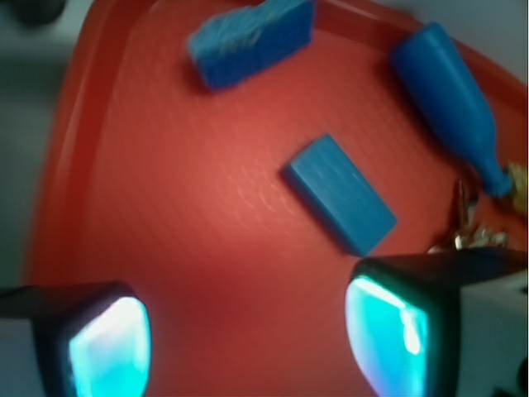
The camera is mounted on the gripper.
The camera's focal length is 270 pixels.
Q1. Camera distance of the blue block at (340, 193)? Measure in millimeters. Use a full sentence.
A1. The camera is separated from the blue block at (340, 193) by 139 millimeters.

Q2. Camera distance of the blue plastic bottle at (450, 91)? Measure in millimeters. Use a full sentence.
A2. The camera is separated from the blue plastic bottle at (450, 91) by 146 millimeters.

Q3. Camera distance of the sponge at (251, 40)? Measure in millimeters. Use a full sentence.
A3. The camera is separated from the sponge at (251, 40) by 130 millimeters.

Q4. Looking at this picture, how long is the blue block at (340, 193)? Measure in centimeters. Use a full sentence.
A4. The estimated length of the blue block at (340, 193) is 6.2 centimeters.

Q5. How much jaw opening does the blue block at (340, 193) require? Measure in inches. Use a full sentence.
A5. The span of the blue block at (340, 193) from edge to edge is 1.2 inches.

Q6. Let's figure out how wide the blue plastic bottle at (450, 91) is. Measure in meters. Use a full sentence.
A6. The blue plastic bottle at (450, 91) measures 0.035 meters across.

